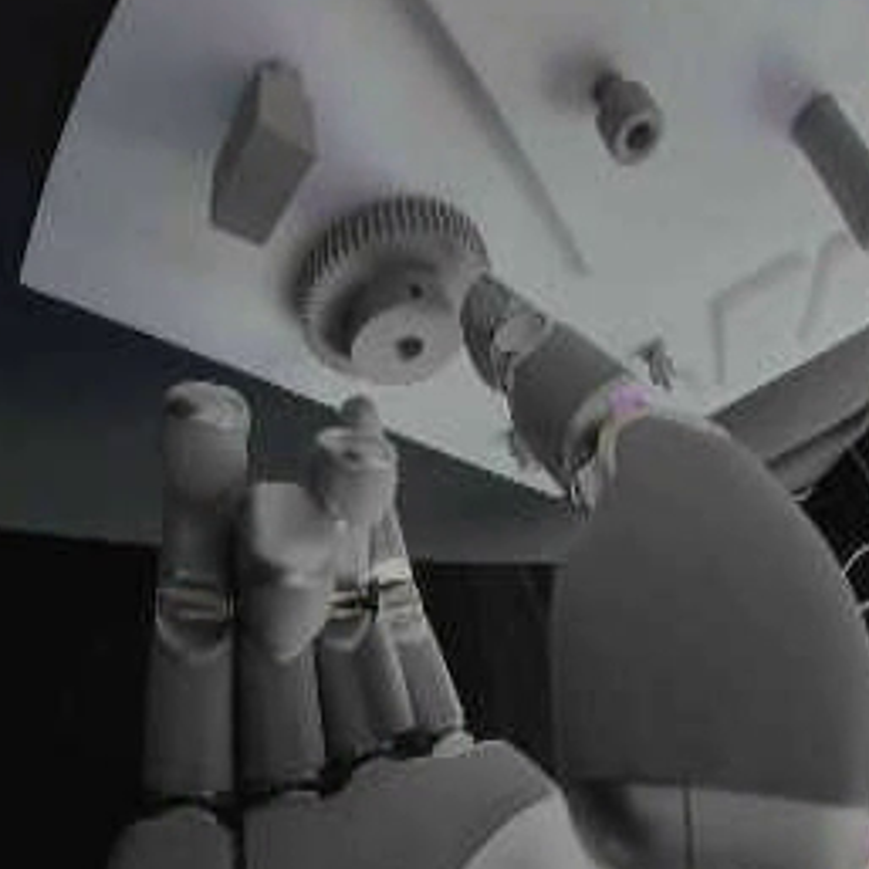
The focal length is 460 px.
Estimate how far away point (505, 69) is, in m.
0.081
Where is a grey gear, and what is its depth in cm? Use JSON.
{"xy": [377, 282], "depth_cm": 11.5}
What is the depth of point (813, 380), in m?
0.371
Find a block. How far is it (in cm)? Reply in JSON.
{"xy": [255, 147], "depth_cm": 6.4}
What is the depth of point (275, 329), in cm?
13.6
